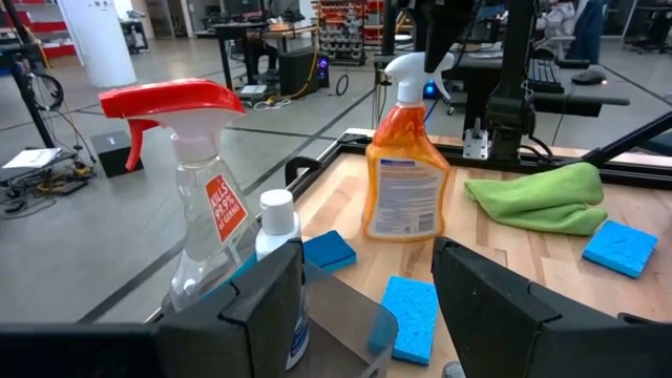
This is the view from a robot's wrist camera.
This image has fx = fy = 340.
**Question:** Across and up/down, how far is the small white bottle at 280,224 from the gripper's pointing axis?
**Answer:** Left by 5.4 centimeters / down by 5.4 centimeters.

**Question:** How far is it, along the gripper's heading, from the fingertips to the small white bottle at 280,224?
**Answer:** 13.5 centimeters.

